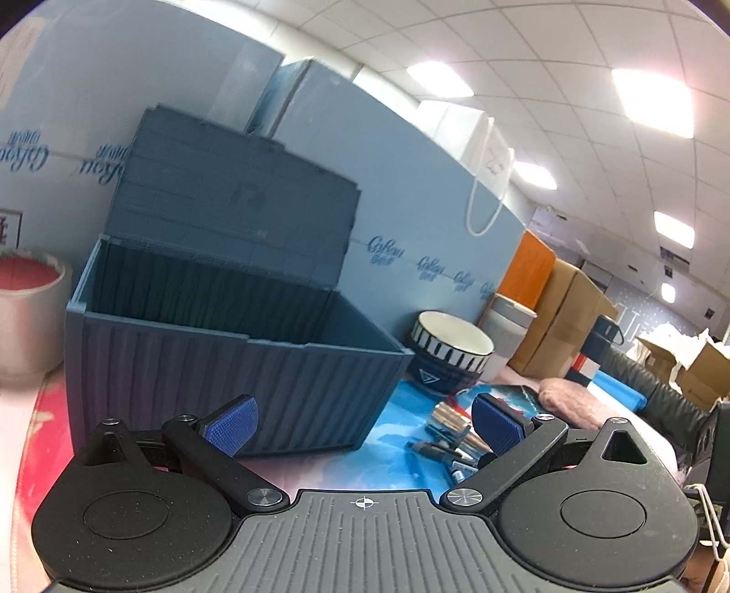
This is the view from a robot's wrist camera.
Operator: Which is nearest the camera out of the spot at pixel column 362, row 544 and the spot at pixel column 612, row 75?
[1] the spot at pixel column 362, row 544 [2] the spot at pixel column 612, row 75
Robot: [1]
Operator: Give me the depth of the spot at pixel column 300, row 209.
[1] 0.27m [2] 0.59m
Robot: [1]
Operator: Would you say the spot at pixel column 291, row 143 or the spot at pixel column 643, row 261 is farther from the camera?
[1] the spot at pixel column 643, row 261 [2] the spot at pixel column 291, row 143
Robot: [1]
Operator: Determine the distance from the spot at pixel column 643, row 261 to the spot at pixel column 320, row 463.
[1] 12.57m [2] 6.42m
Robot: [2]
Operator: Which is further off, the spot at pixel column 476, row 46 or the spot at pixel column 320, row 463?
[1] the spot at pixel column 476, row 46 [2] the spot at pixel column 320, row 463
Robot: [1]
